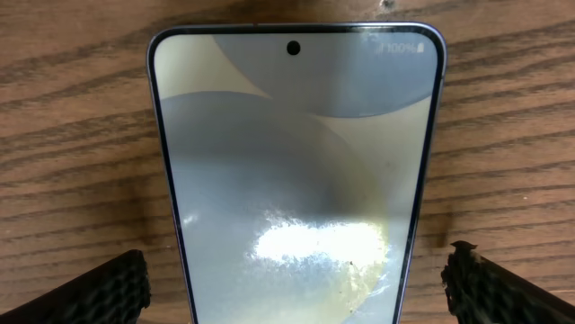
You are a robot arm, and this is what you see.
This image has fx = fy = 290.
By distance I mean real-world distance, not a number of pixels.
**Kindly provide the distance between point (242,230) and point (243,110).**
Approximately 3.8 cm

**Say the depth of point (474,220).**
Approximately 9.9 cm

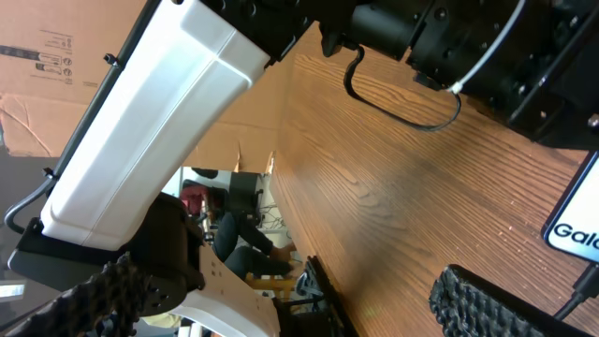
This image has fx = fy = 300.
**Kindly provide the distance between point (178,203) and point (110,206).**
Approximately 9.3 cm

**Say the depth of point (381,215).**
Approximately 44.4 cm

